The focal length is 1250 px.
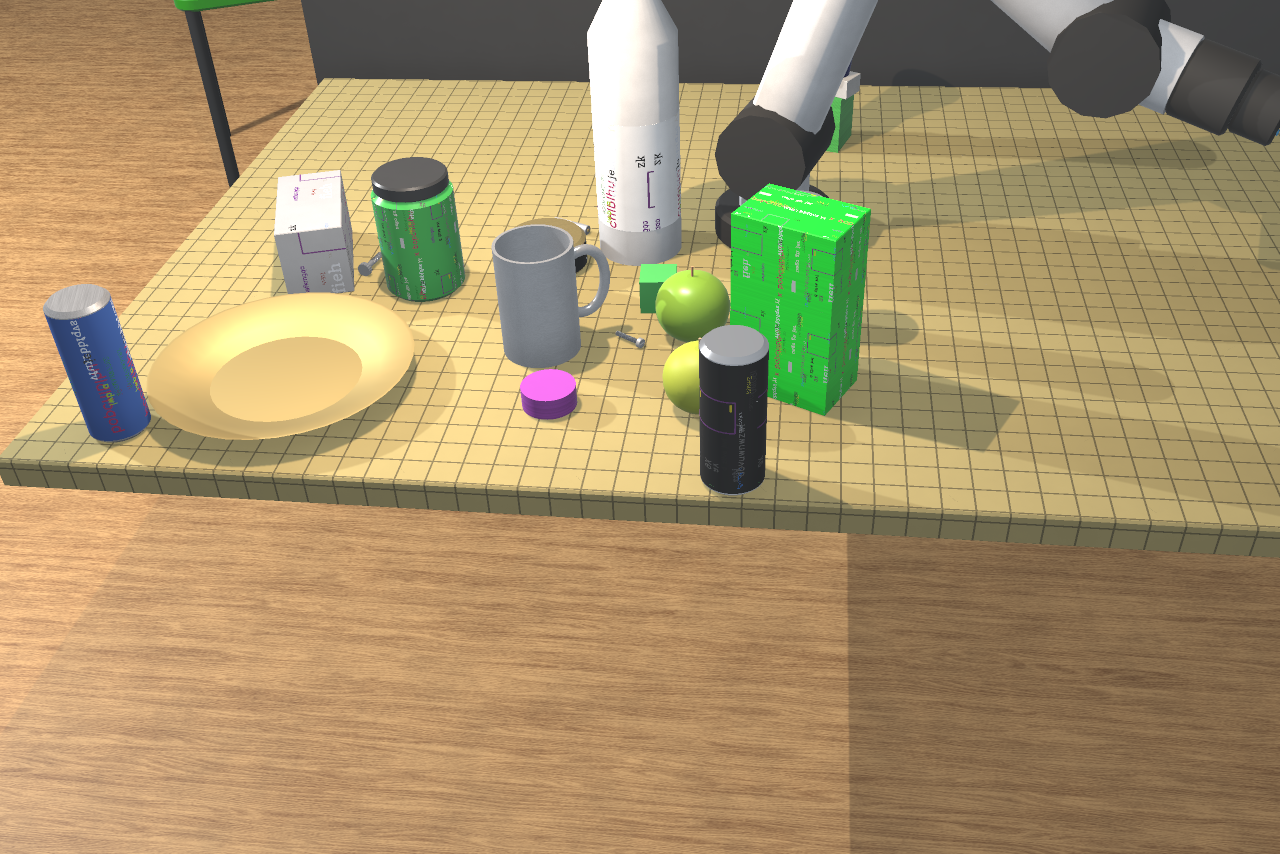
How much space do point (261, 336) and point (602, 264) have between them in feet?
1.122

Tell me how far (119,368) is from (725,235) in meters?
0.615

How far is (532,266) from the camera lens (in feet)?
3.601

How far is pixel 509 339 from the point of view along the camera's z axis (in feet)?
3.797

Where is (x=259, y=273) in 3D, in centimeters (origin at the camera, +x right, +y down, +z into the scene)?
(-40.5, -16.3, 132.5)

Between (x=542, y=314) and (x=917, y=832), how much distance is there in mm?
771

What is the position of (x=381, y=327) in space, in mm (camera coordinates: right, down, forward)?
(-249, -96, 1199)

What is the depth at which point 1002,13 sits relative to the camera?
5.242ft

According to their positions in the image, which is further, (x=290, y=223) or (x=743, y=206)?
(x=290, y=223)

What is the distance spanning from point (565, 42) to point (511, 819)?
1.012 meters

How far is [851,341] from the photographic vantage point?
3.554ft

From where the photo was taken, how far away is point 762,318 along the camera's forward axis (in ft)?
3.502

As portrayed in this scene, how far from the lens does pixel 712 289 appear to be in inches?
45.32

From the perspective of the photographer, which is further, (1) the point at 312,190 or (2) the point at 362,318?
(1) the point at 312,190

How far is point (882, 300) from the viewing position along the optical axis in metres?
1.237

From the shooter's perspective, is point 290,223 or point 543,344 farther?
point 290,223

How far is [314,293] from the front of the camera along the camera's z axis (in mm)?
1241
